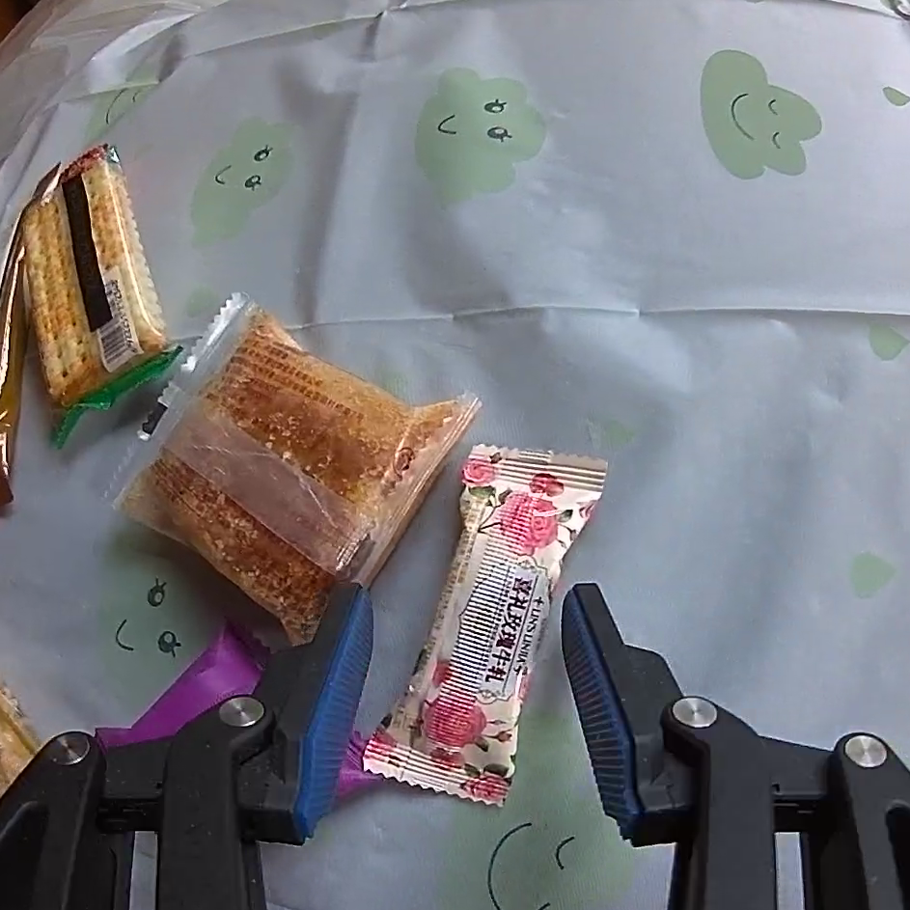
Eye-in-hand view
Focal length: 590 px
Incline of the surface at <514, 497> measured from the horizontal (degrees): 28 deg
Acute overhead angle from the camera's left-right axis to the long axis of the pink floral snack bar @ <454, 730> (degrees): 72 deg
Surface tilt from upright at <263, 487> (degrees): 88 deg
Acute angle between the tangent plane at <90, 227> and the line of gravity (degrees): 76 deg
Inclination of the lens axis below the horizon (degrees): 69 deg
